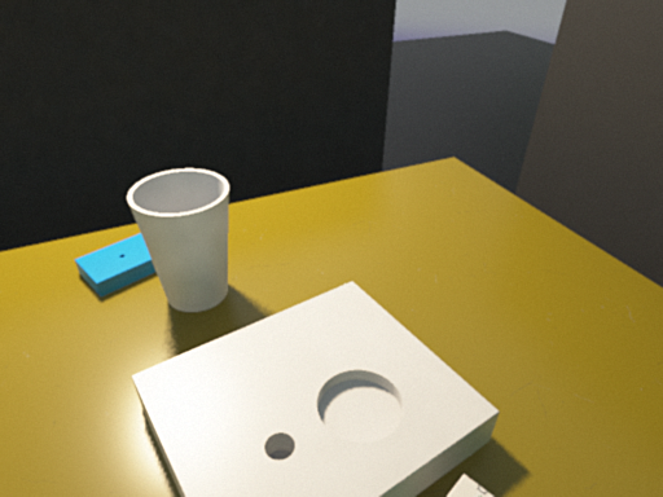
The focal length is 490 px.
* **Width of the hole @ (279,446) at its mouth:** 1.8 cm
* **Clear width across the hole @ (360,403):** 5.5 cm
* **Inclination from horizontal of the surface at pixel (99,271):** 0°
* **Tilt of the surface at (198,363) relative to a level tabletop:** 0°
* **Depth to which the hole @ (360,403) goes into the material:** 1.0 cm
